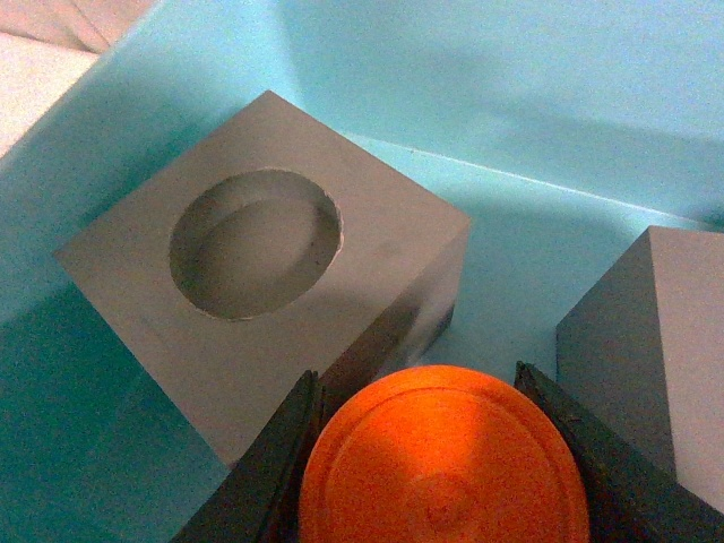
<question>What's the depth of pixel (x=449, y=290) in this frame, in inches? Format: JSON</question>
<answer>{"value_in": 6.2}</answer>
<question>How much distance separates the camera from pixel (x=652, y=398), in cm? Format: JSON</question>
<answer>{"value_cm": 11.0}</answer>
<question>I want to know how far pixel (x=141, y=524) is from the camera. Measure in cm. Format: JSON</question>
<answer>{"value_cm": 17.0}</answer>
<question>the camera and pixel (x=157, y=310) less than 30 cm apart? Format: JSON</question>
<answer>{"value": true}</answer>
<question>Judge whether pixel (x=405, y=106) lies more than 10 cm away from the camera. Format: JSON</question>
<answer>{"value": true}</answer>
